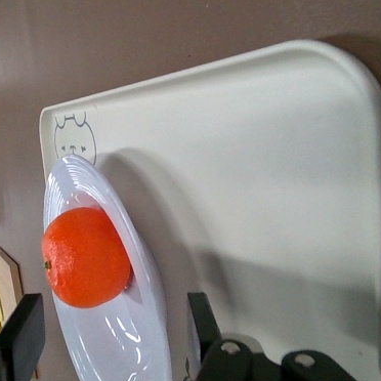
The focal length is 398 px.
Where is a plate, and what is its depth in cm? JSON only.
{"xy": [118, 357], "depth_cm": 34.5}
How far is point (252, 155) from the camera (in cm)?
18.2
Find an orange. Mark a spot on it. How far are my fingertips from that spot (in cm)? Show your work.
Where the fingertips would meet: pixel (114, 308), depth ≈ 16.4 cm
Orange: pixel (85, 257), depth ≈ 26.6 cm
Ahead = object depth − fingertip depth = 26.6 − 16.4 = 10.2 cm
Right of the fingertips ≈ -2.6 cm
Down from the fingertips ≈ 0.3 cm
Total distance = √(ahead² + right² + down²) = √(10.2² + (-2.6)² + 0.3²) = 10.5 cm
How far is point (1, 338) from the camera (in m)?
0.12
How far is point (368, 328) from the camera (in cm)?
14.3
